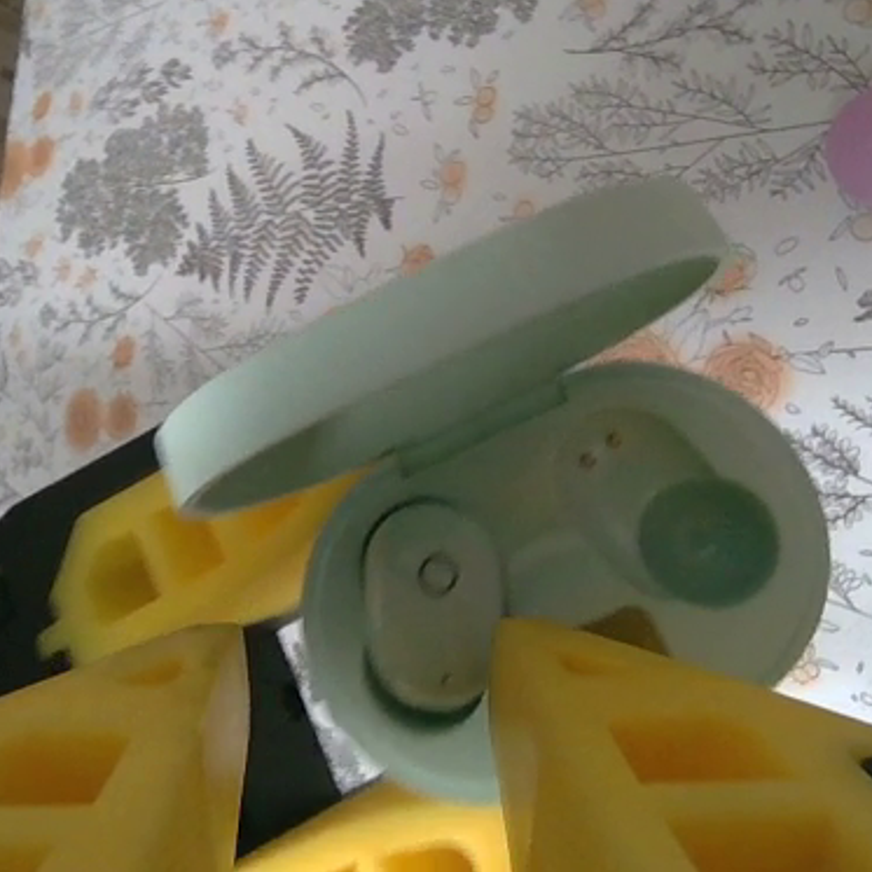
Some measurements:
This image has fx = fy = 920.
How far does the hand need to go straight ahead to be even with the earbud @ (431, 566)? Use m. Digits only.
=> 0.010
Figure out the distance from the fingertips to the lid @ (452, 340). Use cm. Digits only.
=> 3.9
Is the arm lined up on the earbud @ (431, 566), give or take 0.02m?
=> yes
